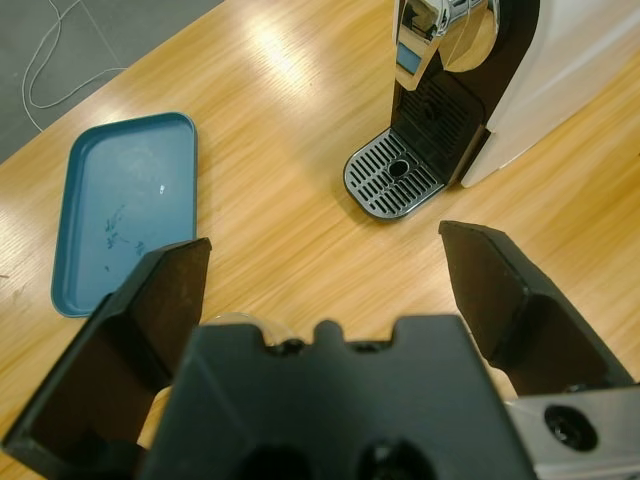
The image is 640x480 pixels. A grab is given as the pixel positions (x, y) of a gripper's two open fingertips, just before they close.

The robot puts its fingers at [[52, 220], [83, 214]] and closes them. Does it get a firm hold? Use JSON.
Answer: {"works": true}

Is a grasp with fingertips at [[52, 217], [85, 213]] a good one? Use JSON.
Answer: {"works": true}

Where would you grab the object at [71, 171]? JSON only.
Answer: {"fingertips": [[61, 178], [89, 169]]}

